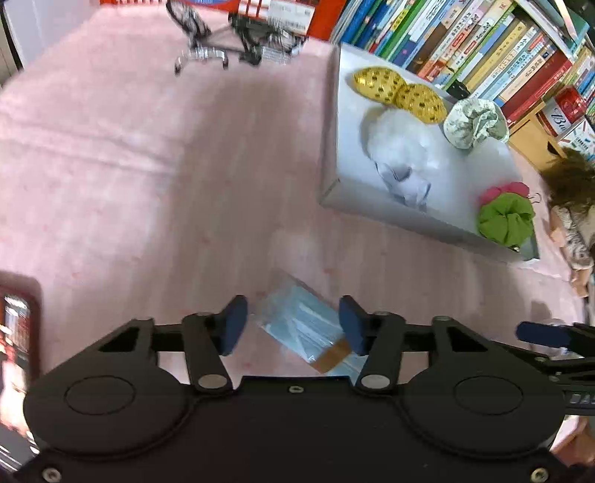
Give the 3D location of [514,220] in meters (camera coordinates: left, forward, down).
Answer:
(-0.235, 0.231, -0.014)

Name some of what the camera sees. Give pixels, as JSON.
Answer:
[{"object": "doll", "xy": [573, 222]}]

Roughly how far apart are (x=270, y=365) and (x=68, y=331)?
0.143m

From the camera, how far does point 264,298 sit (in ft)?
0.597

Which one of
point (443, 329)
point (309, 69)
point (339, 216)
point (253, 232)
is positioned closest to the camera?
point (443, 329)

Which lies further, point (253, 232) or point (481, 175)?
point (481, 175)

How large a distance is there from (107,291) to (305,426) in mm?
164

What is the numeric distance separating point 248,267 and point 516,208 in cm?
28.5

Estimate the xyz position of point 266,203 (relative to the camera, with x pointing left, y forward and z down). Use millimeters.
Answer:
(22, 207, -23)

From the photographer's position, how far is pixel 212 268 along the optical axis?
17.9 centimetres

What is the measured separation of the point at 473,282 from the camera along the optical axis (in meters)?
0.242

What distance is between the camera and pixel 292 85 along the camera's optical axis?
0.267 meters

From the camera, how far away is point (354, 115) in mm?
272

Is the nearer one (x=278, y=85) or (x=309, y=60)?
(x=278, y=85)

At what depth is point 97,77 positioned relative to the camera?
0.203 metres

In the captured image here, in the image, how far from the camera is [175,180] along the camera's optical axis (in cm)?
19.3

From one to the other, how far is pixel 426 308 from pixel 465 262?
0.258ft

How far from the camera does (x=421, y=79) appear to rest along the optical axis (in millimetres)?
308
